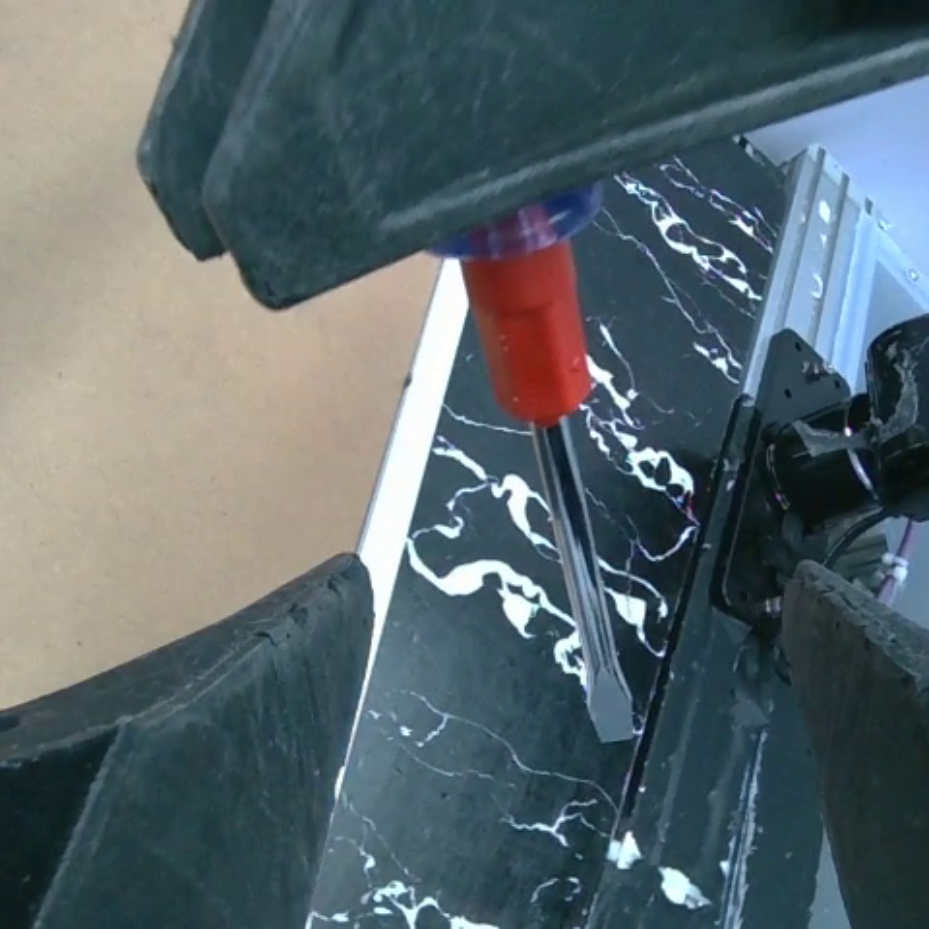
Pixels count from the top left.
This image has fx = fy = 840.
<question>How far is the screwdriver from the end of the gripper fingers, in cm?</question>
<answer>The screwdriver is 6.9 centimeters away.</answer>
